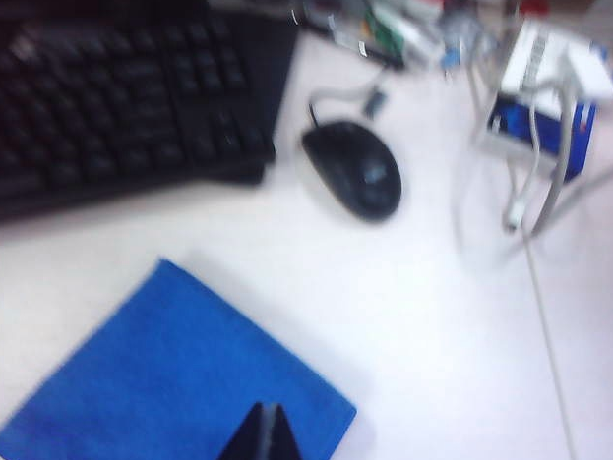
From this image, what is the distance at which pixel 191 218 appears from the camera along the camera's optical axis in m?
0.361

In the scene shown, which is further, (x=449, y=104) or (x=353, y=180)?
(x=449, y=104)

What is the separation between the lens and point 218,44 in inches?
14.90

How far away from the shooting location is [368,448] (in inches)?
11.71

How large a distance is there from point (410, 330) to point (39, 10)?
443 millimetres

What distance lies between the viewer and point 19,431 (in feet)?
0.869

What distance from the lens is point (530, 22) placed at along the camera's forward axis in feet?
1.619

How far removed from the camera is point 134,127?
0.342 metres

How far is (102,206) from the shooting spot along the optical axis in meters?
0.358

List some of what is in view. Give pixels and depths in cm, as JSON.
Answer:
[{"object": "black mouse", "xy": [354, 170], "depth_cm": 35.9}, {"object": "black keyboard", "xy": [117, 92], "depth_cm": 35.0}, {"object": "rag", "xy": [176, 378], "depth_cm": 28.8}]

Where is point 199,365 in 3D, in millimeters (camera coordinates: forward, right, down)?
(291, -70, 88)

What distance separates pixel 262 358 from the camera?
294 millimetres

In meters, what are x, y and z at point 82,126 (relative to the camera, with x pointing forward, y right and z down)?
(0.337, -0.167, -0.077)

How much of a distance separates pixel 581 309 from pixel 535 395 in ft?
0.287

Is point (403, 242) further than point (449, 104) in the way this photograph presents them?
No

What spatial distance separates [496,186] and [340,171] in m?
0.155

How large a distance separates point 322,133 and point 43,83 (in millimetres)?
220

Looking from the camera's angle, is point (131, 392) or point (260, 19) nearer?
point (131, 392)
